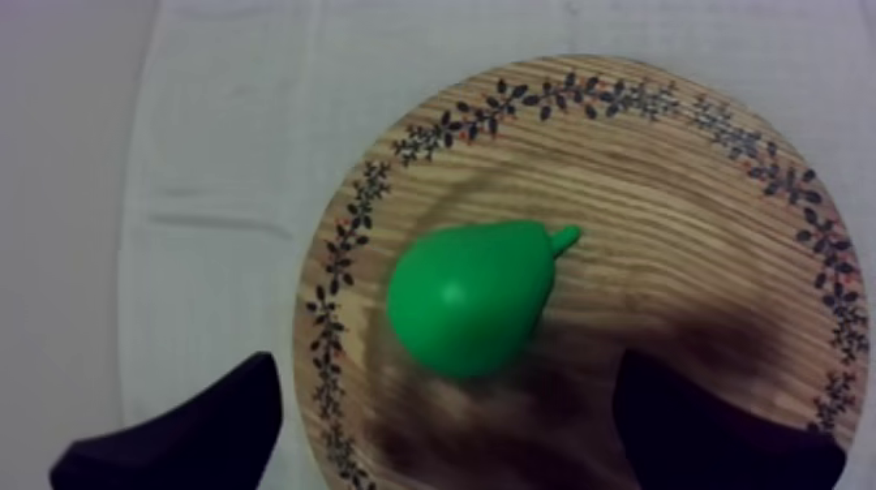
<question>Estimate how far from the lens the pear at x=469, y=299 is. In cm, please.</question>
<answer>That's 22.2 cm.</answer>
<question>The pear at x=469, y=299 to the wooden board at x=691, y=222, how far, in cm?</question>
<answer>My estimate is 11.9 cm.</answer>
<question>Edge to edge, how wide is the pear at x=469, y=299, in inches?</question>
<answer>It's about 2.8 in across.</answer>
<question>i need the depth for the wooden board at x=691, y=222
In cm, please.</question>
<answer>Maybe 23.1 cm.</answer>
